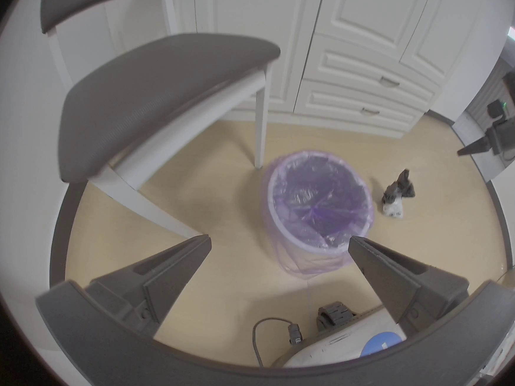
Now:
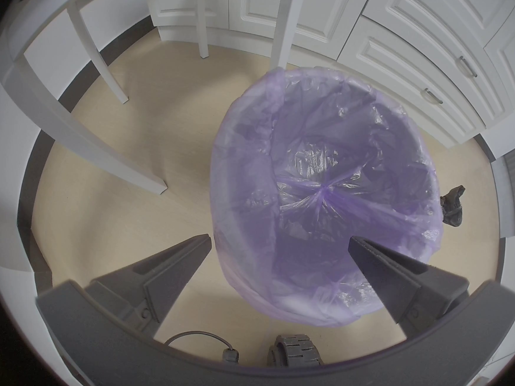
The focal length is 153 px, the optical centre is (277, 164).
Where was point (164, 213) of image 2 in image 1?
[212, 256]
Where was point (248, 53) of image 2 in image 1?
[227, 121]
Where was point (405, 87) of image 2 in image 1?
[347, 113]
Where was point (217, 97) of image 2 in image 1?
[218, 164]
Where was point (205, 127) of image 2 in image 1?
[219, 189]
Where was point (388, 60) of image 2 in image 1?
[328, 101]
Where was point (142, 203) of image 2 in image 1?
hidden
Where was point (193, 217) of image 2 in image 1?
[234, 250]
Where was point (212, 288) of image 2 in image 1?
[263, 293]
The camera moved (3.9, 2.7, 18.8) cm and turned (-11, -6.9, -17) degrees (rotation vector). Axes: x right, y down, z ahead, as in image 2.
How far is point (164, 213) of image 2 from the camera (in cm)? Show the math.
In image 1: (212, 256)
Lens distortion: too large to triangulate
Estimated depth ≈ 27.6 cm
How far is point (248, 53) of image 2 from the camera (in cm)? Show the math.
In image 1: (227, 121)
Lens distortion: too large to triangulate
Estimated depth ≈ 51.6 cm
